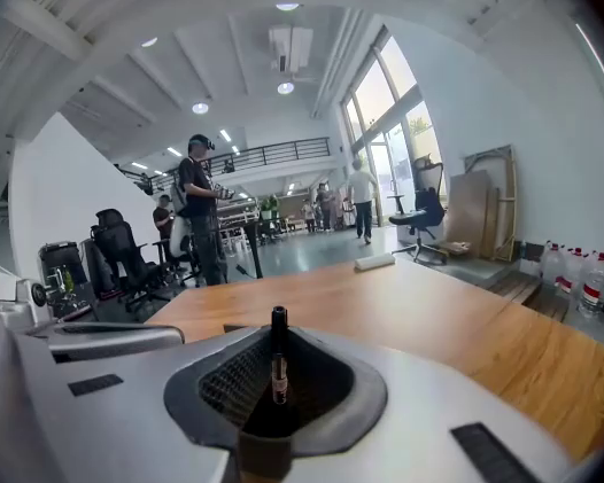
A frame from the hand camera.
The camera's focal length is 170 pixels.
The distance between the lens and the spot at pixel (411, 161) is 2.98 m.
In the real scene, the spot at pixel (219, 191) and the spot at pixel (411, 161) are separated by 3.46 m, point to point.
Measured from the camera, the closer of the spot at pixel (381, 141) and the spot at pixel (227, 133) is the spot at pixel (381, 141).
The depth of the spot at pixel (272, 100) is 5.21 m.
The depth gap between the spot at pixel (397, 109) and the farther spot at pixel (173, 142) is 2.22 m.
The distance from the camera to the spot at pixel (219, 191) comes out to 1.53 m.
